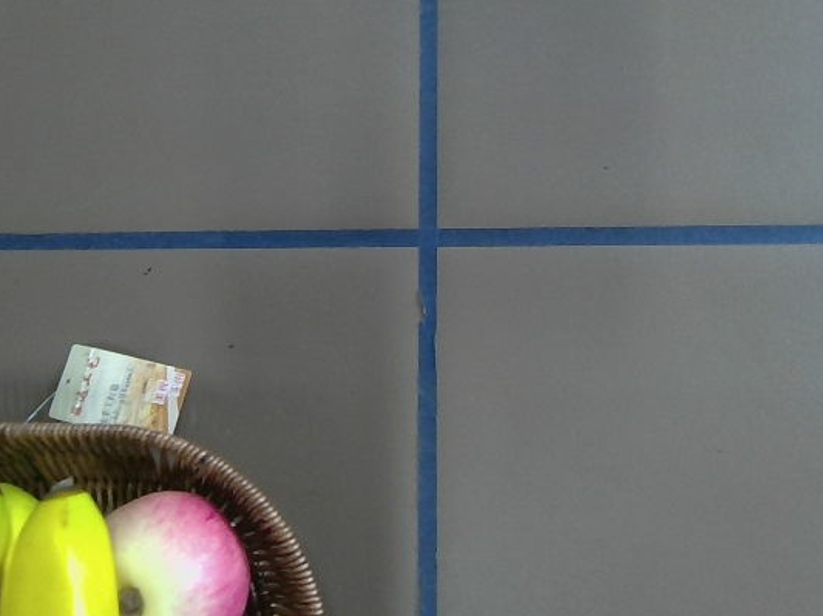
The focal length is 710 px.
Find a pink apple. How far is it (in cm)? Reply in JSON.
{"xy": [182, 565], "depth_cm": 32.0}
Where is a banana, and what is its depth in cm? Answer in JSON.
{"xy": [59, 601], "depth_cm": 28.2}
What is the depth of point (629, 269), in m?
0.385
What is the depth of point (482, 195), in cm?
39.5
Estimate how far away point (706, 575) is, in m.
0.369
